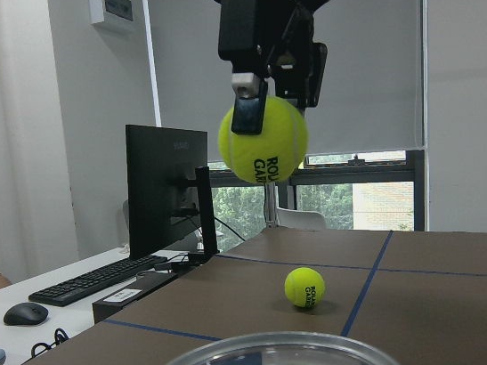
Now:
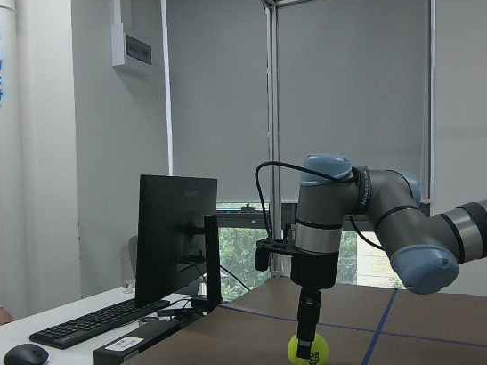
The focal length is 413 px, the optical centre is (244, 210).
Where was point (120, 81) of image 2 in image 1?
[101, 39]
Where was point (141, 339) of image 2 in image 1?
[139, 290]
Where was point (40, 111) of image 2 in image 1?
[20, 75]
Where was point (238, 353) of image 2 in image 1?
[235, 295]
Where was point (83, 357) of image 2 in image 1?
[82, 312]
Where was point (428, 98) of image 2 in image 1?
[420, 40]
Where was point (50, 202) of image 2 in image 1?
[39, 169]
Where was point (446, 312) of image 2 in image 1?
[441, 248]
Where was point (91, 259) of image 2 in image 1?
[86, 224]
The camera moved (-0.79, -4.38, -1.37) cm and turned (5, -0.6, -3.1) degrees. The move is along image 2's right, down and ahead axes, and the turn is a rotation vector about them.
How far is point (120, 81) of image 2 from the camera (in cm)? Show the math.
Match in image 1: (101, 39)
Lens distortion: small
Without the rotation = (101, 39) rotated by (-5, 0.6, 3.1) degrees = (118, 73)
Parallax in y = 73 - 81 = -8 px, too small to triangulate
Depth ≈ 249.3 cm
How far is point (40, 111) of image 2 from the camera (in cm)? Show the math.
Match in image 1: (20, 75)
Lens distortion: small
Without the rotation = (20, 75) rotated by (-5, 0.6, 3.1) degrees = (38, 103)
Parallax in y = 103 - 111 = -8 px, too small to triangulate
Depth ≈ 223.7 cm
